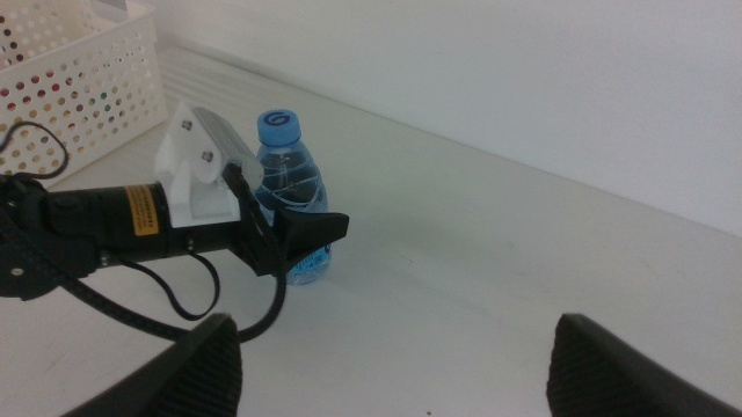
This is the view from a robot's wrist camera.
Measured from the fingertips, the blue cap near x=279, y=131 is twenty-nine centimetres away.
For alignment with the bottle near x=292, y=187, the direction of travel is left.
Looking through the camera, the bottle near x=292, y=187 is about forty-one centimetres away.
